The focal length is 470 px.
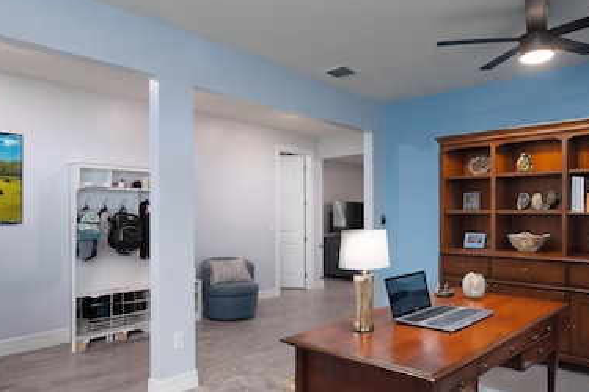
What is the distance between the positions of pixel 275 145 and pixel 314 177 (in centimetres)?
119

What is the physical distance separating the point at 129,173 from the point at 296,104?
210 centimetres

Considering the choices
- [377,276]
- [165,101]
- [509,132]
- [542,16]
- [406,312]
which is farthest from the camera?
[377,276]

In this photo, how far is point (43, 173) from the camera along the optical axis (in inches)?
180

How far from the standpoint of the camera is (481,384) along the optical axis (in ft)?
11.4

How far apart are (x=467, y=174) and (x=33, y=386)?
4.25 m

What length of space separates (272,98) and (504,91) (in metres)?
2.38

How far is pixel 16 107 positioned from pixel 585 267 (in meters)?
5.17

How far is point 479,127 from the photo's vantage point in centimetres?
493

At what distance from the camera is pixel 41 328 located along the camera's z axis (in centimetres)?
449

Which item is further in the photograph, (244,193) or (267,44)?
(244,193)

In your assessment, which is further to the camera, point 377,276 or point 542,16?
point 377,276

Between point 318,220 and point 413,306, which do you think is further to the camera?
point 318,220

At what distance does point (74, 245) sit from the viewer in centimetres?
434

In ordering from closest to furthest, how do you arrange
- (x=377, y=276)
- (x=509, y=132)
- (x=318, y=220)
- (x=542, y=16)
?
(x=542, y=16) → (x=509, y=132) → (x=377, y=276) → (x=318, y=220)

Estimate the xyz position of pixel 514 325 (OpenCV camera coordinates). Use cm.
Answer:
(103, 61, 218)

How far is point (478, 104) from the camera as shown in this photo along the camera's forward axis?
496 centimetres

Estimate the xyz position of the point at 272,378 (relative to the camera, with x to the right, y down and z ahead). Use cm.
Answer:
(-17, 144, 360)

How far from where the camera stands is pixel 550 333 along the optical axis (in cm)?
266

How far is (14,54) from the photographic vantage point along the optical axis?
380cm

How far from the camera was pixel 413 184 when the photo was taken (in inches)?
212

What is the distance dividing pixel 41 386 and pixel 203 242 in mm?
2959

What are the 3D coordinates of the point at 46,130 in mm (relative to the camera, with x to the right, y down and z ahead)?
(-2454, -638, 4592)
